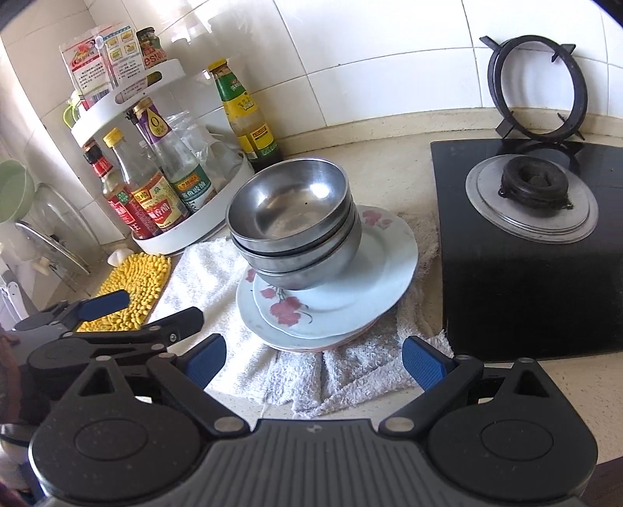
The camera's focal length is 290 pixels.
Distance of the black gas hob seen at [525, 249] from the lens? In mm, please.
248 mm

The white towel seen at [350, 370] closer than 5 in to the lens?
no

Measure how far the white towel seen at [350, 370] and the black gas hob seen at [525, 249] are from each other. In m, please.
0.223 m

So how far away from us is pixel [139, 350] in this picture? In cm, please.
11.9 cm

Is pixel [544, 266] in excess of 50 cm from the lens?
no

